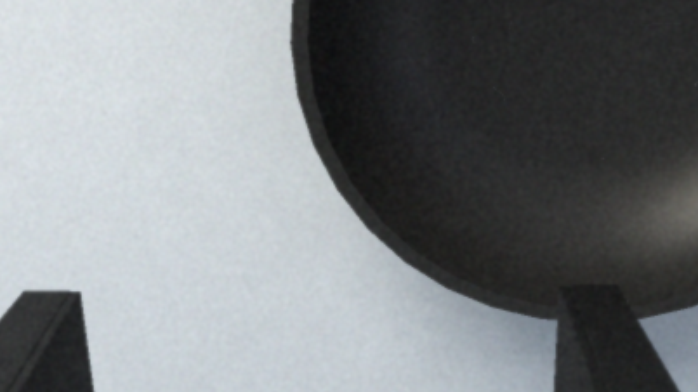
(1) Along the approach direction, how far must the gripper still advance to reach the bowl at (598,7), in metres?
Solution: 0.070m ahead.
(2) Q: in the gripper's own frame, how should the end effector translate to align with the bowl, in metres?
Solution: 0.051m to the right and 0.032m up to line up with the bowl.
